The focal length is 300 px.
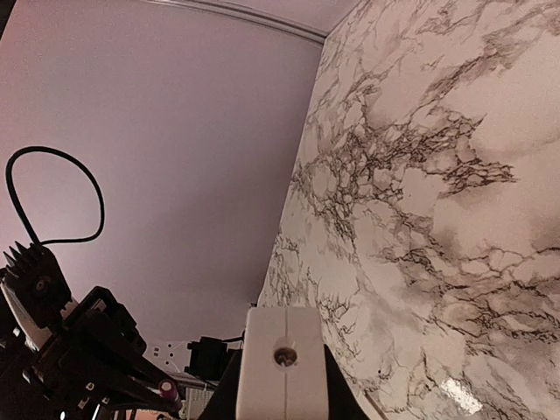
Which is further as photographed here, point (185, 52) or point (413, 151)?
point (185, 52)

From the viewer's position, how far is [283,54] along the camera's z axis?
0.694 meters

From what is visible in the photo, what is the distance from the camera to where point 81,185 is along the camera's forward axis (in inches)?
25.64

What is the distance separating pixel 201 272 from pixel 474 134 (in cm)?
67.1

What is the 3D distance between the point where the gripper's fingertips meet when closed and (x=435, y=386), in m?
0.144

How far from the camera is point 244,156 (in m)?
0.707

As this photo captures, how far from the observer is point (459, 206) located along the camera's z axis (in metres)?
0.186

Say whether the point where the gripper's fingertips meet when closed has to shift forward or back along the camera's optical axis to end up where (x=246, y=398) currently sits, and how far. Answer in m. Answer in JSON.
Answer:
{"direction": "back", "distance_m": 0.039}

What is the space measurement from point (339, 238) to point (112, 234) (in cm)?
57.6

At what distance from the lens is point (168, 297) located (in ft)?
2.373

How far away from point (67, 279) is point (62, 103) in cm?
46.5

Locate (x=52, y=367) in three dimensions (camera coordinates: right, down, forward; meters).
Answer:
(-0.147, 0.106, 0.144)

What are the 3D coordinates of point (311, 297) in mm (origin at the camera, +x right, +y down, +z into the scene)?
(54, 125, 409)

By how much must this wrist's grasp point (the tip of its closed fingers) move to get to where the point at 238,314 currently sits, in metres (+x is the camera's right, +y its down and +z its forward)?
(-0.094, 0.230, 0.665)

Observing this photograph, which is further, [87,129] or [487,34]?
[87,129]

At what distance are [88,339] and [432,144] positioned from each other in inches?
12.17

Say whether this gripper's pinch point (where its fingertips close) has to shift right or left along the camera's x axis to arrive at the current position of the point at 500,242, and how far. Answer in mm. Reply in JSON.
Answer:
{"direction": "right", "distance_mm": 134}

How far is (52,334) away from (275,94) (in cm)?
67.0

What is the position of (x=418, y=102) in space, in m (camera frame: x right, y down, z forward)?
(0.141, -0.101, 0.257)

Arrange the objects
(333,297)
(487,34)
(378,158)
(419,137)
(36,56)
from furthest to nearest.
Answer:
1. (36,56)
2. (333,297)
3. (378,158)
4. (419,137)
5. (487,34)

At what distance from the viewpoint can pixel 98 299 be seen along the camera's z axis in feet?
0.673

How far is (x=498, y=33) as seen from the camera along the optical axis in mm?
156

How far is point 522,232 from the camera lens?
0.130 metres

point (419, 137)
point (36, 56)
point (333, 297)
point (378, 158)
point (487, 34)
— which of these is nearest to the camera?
point (487, 34)

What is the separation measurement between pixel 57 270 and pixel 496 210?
27.3 centimetres

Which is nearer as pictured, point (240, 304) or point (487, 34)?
point (487, 34)

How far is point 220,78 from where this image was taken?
67.8cm
